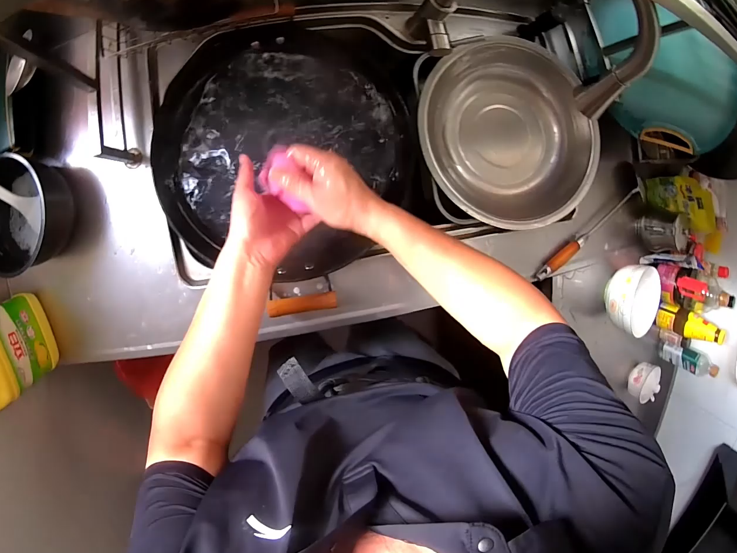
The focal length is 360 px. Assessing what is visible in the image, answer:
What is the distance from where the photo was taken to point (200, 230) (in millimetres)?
490

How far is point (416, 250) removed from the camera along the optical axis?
1.325ft

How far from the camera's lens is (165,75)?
43.5cm

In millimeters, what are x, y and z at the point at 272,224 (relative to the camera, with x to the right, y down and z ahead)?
(-117, -64, 428)

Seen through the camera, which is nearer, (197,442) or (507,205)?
(197,442)

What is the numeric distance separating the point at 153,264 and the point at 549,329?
0.54 metres

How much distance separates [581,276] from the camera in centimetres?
68.2

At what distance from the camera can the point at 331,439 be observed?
0.998ft

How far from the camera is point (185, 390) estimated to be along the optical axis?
1.033 feet

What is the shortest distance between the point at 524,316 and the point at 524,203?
1.027ft

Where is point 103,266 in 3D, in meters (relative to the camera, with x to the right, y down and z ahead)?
(-0.415, -0.011, 0.456)

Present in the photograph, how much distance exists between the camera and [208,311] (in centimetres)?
36.2

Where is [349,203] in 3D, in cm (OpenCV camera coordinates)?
(-2.0, -7.9, 38.6)

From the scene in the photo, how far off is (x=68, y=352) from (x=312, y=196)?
51.1 cm

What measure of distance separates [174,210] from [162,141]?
10.9cm

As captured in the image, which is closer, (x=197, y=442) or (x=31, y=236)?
(x=197, y=442)

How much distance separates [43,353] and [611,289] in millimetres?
1074

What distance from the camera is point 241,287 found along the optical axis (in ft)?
1.26

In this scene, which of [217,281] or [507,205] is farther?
[507,205]

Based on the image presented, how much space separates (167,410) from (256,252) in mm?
206

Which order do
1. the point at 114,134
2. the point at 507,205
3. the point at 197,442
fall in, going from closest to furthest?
1. the point at 197,442
2. the point at 114,134
3. the point at 507,205

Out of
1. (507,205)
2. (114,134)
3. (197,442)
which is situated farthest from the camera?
(507,205)

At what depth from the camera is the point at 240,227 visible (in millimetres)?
400
